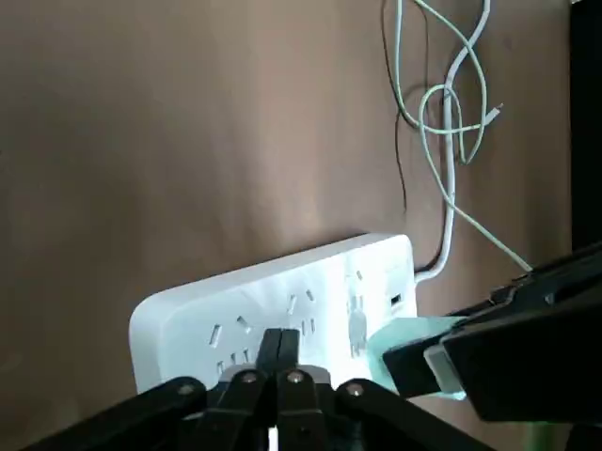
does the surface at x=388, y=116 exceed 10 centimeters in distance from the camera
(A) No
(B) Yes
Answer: (B) Yes
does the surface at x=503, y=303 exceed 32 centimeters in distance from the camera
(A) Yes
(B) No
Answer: (B) No
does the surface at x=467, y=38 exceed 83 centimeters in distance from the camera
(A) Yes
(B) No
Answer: (B) No
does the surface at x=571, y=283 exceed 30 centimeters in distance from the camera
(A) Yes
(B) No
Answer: (B) No
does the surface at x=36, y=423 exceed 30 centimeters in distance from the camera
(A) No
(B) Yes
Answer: (A) No
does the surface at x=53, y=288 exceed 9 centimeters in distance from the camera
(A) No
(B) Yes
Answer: (B) Yes
